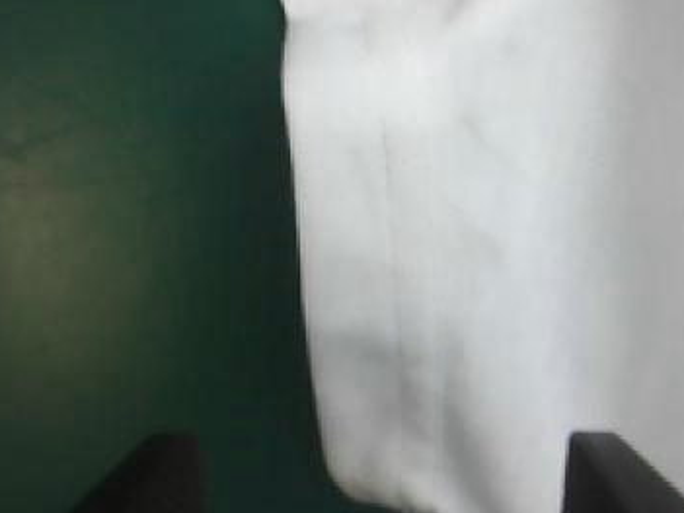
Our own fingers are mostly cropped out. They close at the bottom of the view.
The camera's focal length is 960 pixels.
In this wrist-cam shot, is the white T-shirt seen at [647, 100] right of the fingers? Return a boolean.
True

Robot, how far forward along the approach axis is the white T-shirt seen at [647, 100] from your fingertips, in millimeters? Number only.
72

